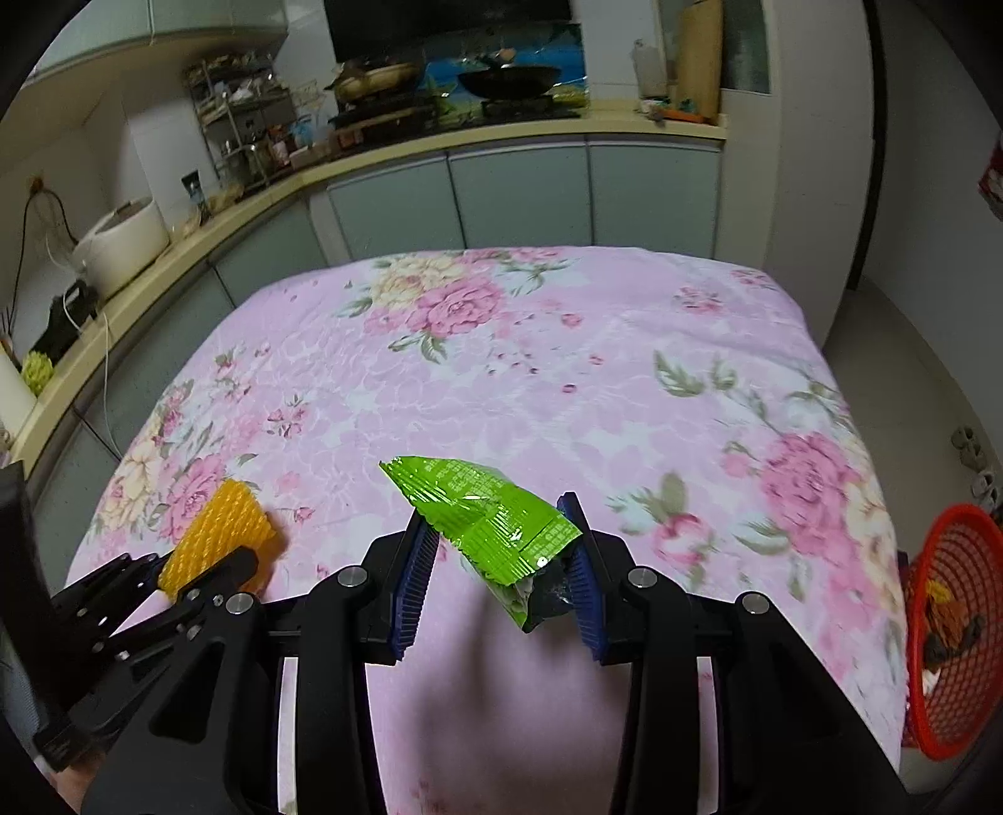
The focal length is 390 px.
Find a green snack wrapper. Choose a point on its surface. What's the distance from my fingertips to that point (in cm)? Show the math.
Where the fingertips would meet: at (500, 518), depth ≈ 12.9 cm
Green snack wrapper: at (506, 530), depth ≈ 9.2 cm
Ahead = object depth - fingertip depth = 9.2 - 12.9 = -3.7 cm
Right of the fingertips ≈ 0.1 cm
Down from the fingertips ≈ -0.7 cm
Total distance = sqrt(ahead^2 + right^2 + down^2) = sqrt((-3.7)^2 + 0.1^2 + (-0.7)^2) = 3.8 cm
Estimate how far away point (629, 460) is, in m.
0.20
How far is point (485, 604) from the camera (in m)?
0.16
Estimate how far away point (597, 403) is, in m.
0.23
